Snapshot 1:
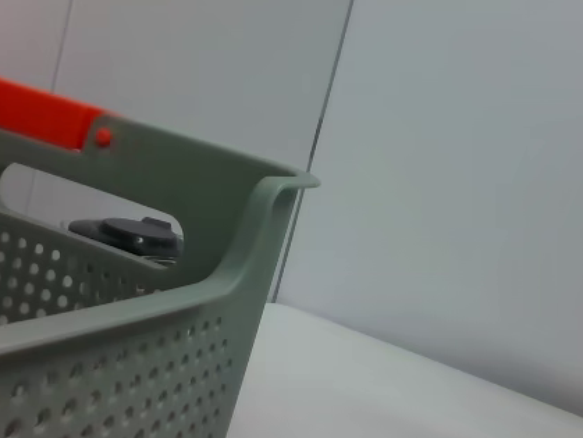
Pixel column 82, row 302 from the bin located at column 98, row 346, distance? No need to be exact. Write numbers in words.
one hundred ninety-one millimetres

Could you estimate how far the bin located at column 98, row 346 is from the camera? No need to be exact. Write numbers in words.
two hundred twenty-eight millimetres

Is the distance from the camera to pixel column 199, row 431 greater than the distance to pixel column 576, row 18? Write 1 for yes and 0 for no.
0

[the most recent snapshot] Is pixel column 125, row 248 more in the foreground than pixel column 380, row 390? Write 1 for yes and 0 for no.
1

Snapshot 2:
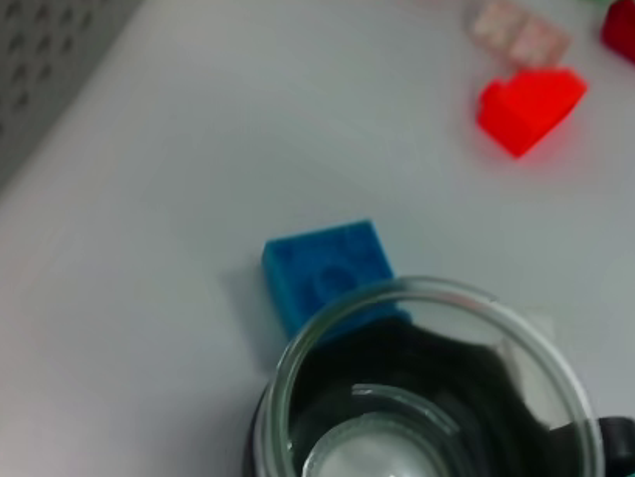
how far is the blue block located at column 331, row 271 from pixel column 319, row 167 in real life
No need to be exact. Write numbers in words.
forty-two millimetres

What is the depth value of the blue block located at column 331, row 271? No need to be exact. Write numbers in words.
two hundred fifty-one millimetres

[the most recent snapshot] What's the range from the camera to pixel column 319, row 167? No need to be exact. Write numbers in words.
two hundred eighty-one millimetres

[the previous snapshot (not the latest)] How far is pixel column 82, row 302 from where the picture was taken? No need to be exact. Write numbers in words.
four hundred twelve millimetres

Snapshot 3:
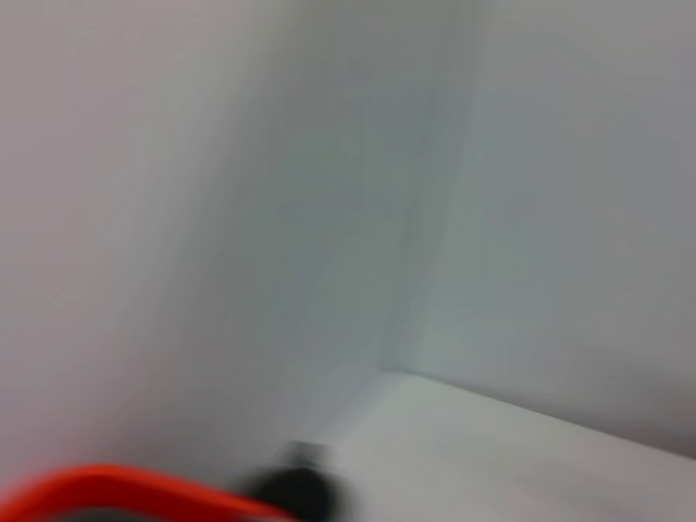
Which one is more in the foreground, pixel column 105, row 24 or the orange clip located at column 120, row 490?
pixel column 105, row 24

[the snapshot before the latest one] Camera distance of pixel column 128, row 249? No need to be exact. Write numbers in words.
two hundred fifty-three millimetres

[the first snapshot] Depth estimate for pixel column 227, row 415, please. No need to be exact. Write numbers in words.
three hundred forty-three millimetres

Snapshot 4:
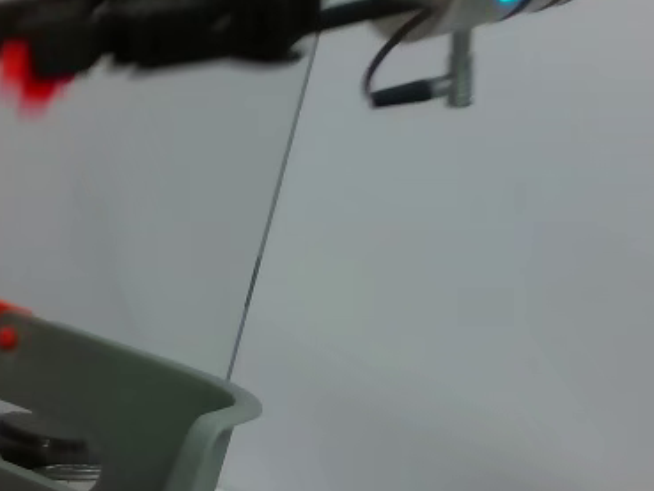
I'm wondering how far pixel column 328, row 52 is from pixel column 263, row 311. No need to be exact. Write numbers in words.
two hundred twenty-one millimetres

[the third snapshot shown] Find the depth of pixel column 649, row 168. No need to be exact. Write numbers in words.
six hundred seventy-one millimetres

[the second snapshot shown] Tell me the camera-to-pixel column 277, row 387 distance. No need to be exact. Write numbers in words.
two hundred four millimetres

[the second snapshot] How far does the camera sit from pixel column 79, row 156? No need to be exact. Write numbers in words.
two hundred sixty-four millimetres

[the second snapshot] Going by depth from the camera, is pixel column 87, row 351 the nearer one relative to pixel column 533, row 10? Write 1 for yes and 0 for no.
1

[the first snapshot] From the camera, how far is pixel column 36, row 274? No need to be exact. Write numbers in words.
four hundred twenty-one millimetres

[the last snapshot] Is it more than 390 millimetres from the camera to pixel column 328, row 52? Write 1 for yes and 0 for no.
1

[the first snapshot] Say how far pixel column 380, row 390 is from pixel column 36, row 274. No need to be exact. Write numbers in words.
three hundred sixty-one millimetres

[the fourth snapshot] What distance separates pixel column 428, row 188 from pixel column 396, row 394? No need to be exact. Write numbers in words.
one hundred seventy millimetres

